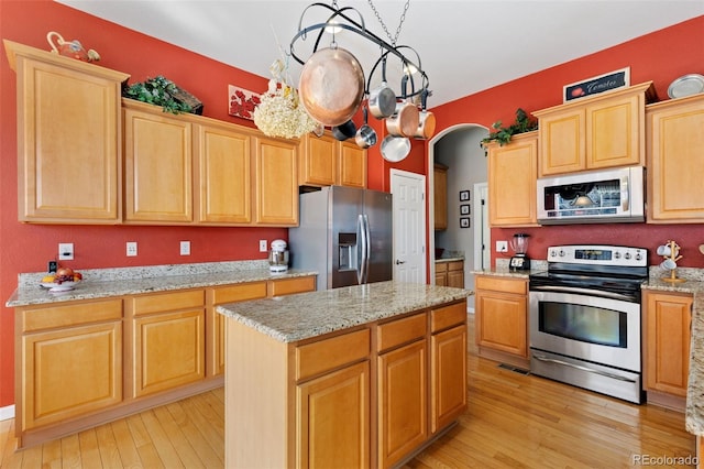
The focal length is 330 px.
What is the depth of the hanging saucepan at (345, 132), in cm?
203.9
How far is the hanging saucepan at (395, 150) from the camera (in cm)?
227.7
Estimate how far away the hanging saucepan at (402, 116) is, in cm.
195.8
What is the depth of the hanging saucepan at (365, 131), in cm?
222.1
